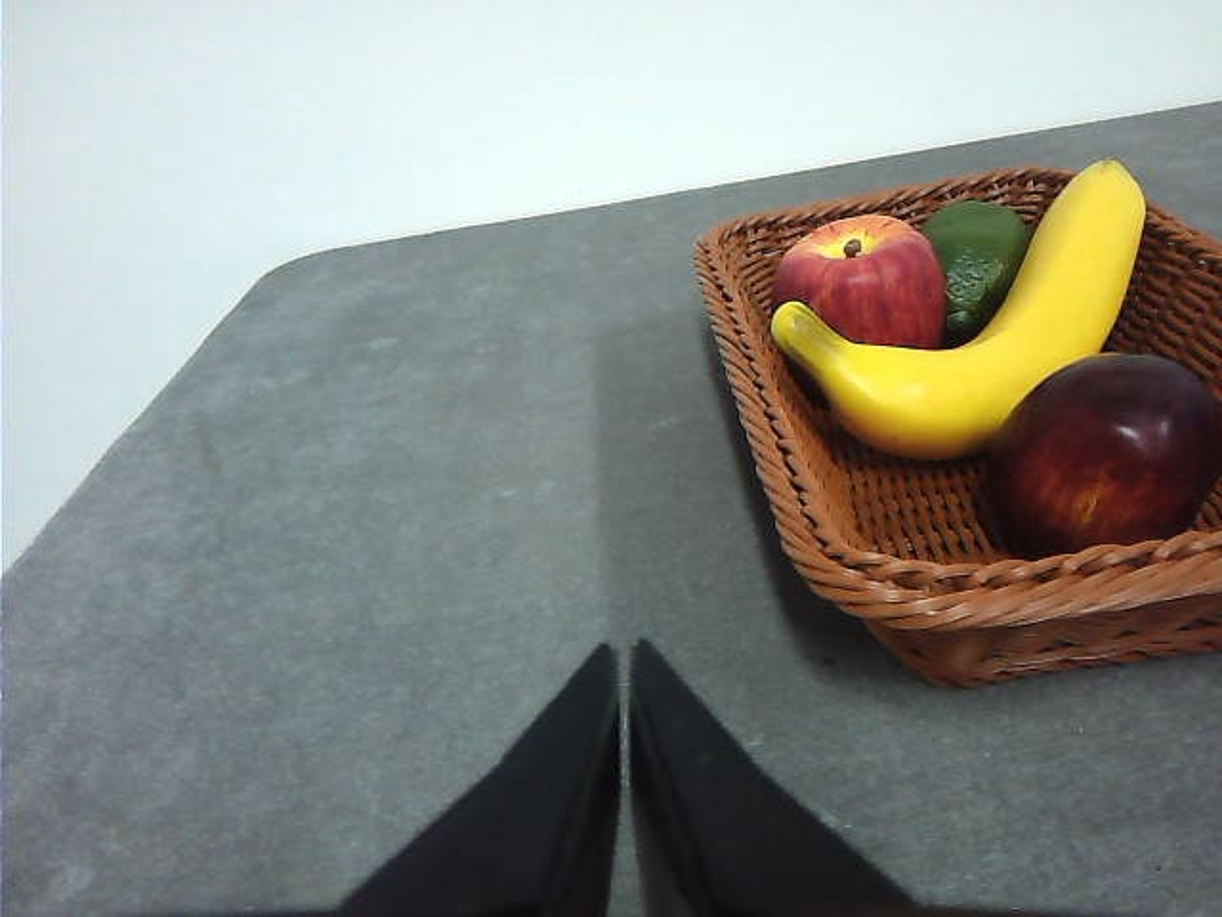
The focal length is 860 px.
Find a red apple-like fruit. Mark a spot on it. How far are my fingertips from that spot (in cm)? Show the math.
Where the fingertips would meet: pixel (632, 668), depth ~ 12.3 cm
Red apple-like fruit: pixel (867, 272), depth ~ 33.1 cm
Ahead = object depth - fingertip depth = 33.1 - 12.3 = 20.8 cm
Right of the fingertips ~ 9.1 cm
Down from the fingertips ~ -10.1 cm
Straight-line distance = sqrt(ahead**2 + right**2 + down**2) = sqrt(20.8**2 + 9.1**2 + (-10.1)**2) = 24.8 cm
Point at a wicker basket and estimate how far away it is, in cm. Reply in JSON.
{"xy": [884, 535], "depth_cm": 29.9}
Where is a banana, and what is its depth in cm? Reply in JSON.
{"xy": [909, 402], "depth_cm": 29.8}
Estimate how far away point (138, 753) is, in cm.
28.1
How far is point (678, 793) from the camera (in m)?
0.083
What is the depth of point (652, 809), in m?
0.101
